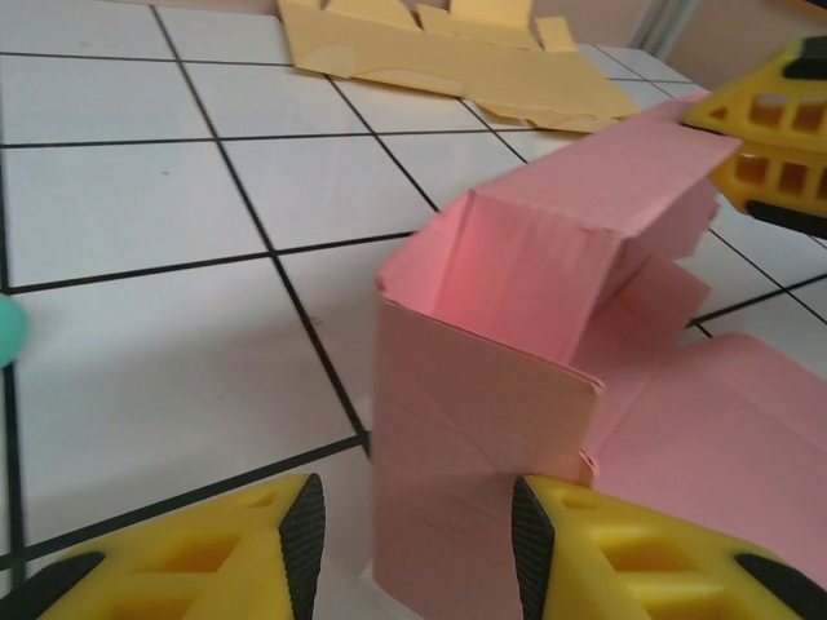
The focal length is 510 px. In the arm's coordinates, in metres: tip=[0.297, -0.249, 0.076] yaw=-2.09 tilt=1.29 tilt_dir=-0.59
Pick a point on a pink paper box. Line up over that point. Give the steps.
Pink paper box: pixel (517, 324)
Where the gripper would land: (353, 614)
Error right in the image ≈ 0.019 m
Error up in the image ≈ 0.036 m
Image right, in the arm's axes = (cos(yaw), sin(yaw)) = (cos(-2.09), sin(-2.09)) = (-0.496, -0.868)
Image up, in the arm's axes = (-sin(yaw), cos(yaw)) = (0.868, -0.496)
Move = error right * image right + error up * image up = 0.019 * (-0.496, -0.868) + 0.036 * (0.868, -0.496) = (0.022, -0.034) m
Goal = tip + move = (0.297, -0.249) + (0.022, -0.034) = (0.319, -0.283) m
Length of the move = sqrt(0.022^2 + (-0.034)^2) = 0.040 m
Already lined up (within 0.02 m)? 0.040 >= 0.02, so no
